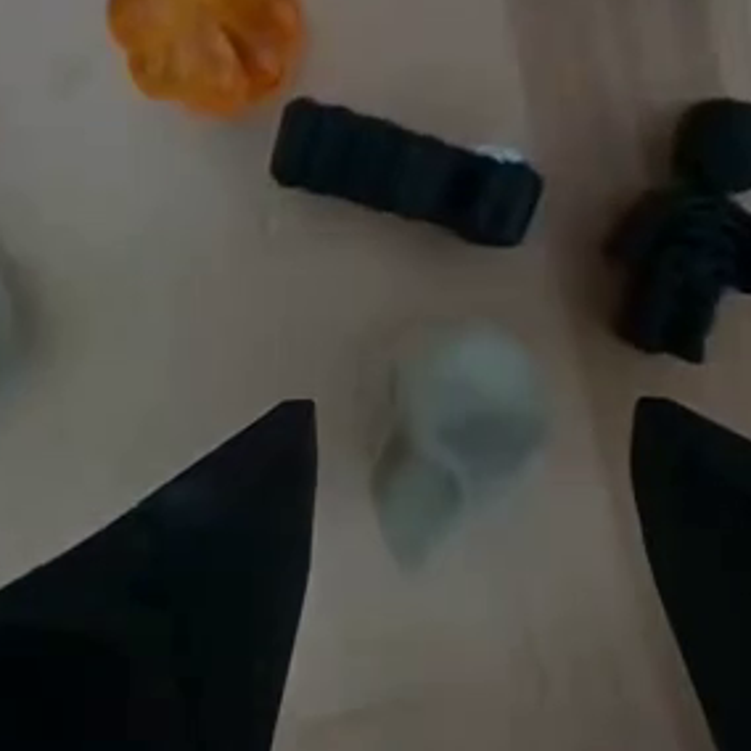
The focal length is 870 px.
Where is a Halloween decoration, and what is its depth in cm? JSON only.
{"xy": [347, 154], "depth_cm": 10.6}
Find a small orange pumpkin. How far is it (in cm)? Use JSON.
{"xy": [207, 17], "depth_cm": 10.2}
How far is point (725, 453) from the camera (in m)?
0.088
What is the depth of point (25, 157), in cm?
11.5
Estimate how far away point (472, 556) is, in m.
0.126
